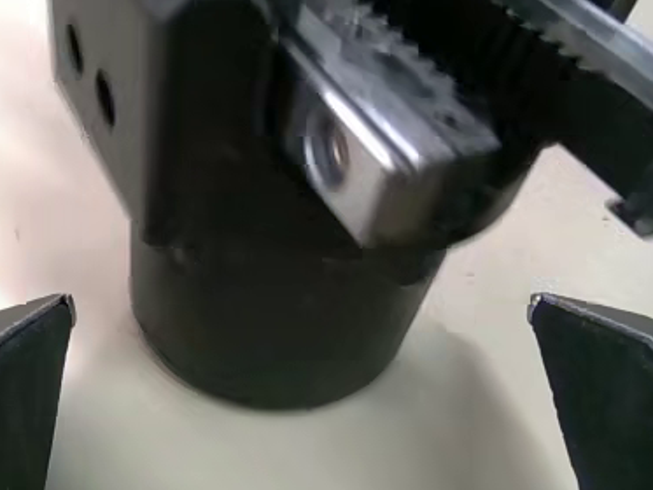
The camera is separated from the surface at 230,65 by 6.0 cm.
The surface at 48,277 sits 11.5 cm from the camera.
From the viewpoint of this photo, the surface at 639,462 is 7.8 cm away.
